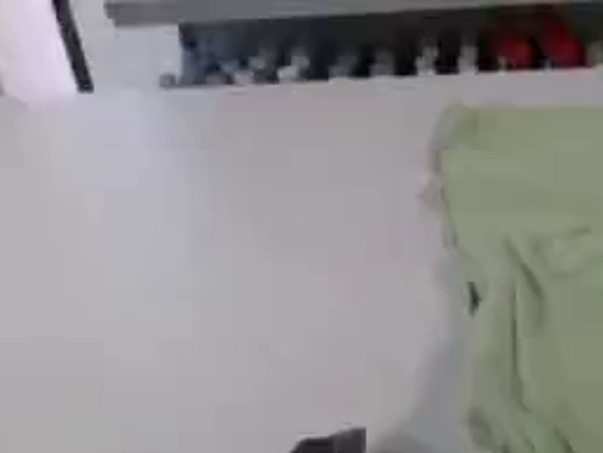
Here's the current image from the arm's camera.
(1) How far back is pixel <428, 120> relative to pixel <151, 348>, as seen by the camera? Roughly is fine.
Solution: approximately 17 cm
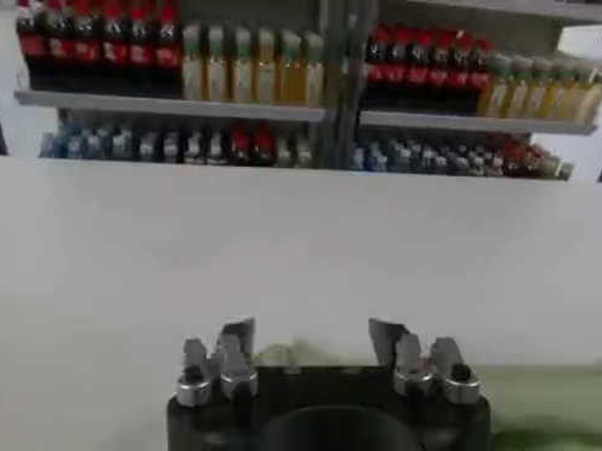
(2) How far back is pixel <228, 79> relative to the shirt at <584, 394>, as seen by the camera? Roughly is fine.
Solution: approximately 93 cm
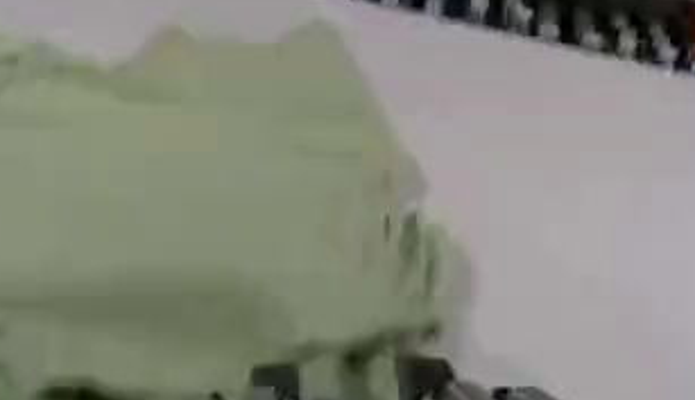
(3) How far back is pixel <37, 39> relative to the fabric at <349, 383>, as seen by the camera? Roughly is fine.
Solution: approximately 23 cm
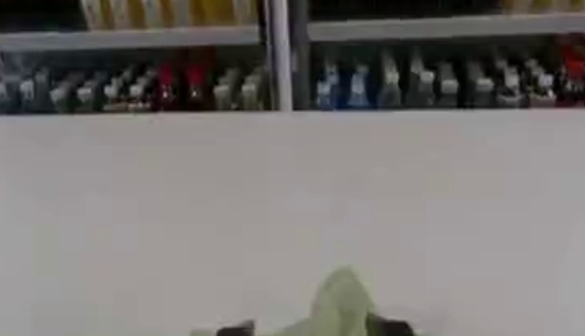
(4) How far back is pixel <530, 138> relative to pixel <7, 289>, as seen by the camera? Roughly is fine.
Solution: approximately 16 cm
